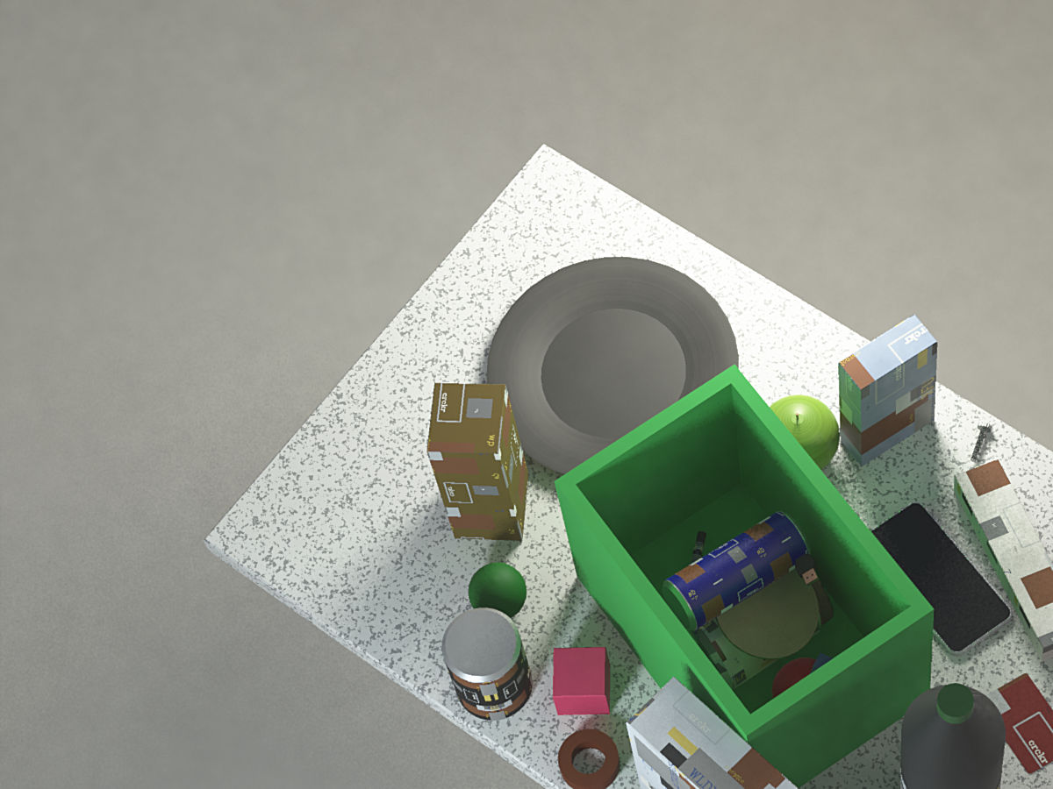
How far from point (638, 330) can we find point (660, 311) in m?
0.029

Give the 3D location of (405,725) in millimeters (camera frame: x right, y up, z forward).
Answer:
(-150, -411, 3575)

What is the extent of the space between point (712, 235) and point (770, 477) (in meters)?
1.174

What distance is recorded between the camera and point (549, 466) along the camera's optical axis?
2.839 m

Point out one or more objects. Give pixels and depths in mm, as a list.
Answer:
- box [478, 461]: 2666 mm

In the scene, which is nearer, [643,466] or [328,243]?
[643,466]

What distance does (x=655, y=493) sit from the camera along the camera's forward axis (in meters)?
2.721

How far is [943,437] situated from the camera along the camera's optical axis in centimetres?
282.5

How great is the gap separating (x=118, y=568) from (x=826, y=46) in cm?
119.8

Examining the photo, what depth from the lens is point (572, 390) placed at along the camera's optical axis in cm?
288.8

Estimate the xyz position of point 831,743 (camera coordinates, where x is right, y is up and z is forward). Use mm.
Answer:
(279, -320, 2634)

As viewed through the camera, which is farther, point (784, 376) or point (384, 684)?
point (384, 684)

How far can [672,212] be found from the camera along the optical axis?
152.16 inches

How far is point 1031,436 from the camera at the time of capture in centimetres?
366.0

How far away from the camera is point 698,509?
9.223 feet

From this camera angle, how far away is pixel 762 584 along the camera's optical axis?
2621 millimetres

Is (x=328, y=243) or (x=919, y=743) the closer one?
(x=919, y=743)

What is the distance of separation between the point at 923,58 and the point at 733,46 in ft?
0.857
